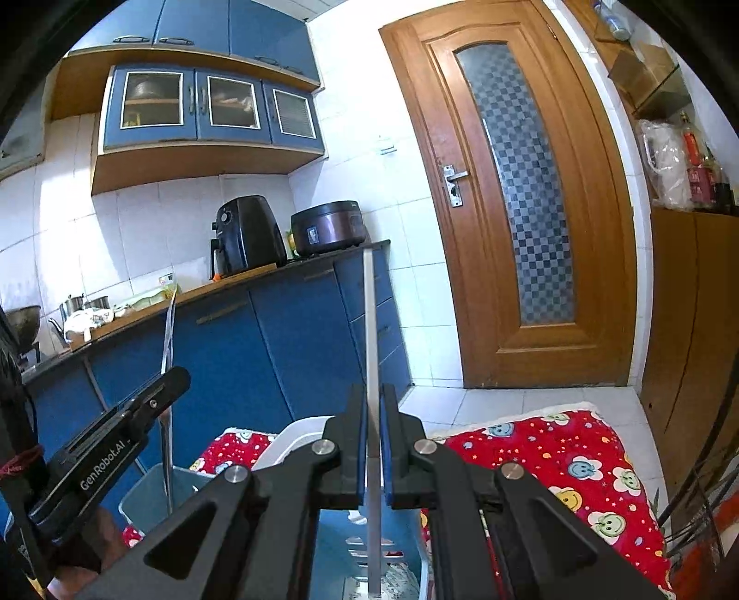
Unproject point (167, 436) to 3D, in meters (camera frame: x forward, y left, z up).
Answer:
(0.144, 0.138, -0.079)

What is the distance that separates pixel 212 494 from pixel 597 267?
4.193 feet

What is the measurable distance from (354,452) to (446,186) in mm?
1196

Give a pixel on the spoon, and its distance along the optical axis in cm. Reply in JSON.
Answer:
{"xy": [167, 351], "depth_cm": 16.1}

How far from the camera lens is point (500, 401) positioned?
46.57 inches

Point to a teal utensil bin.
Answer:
(153,489)

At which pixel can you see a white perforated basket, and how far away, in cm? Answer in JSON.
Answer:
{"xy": [296, 434], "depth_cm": 27.8}

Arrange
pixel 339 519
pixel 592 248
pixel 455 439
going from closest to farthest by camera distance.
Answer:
pixel 339 519, pixel 455 439, pixel 592 248

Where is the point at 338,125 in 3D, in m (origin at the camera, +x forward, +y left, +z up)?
(1.200, 0.165, 1.006)

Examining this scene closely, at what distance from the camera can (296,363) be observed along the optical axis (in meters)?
0.846

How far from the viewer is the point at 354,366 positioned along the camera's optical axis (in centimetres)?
110.0

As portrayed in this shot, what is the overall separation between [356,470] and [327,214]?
1.134m

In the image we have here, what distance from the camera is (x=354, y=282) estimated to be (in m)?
1.116

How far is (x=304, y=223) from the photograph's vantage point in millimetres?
1120

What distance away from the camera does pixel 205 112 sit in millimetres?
698

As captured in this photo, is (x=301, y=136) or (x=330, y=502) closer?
(x=330, y=502)

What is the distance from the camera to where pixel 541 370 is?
111.5 cm

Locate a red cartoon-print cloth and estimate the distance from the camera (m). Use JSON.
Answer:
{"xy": [578, 466], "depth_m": 0.196}

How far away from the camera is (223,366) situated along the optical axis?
2.072ft

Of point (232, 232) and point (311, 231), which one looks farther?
point (311, 231)

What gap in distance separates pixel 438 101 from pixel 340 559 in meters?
1.384
